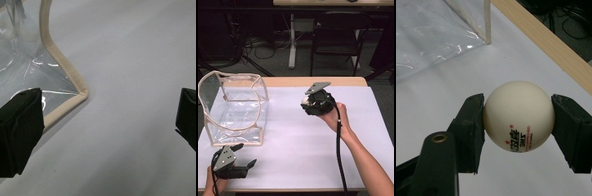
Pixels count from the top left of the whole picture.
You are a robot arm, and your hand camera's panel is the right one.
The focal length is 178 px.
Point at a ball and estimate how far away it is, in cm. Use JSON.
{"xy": [518, 118], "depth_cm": 8.1}
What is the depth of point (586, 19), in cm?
160.4
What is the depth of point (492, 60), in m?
0.329
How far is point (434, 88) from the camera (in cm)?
27.6
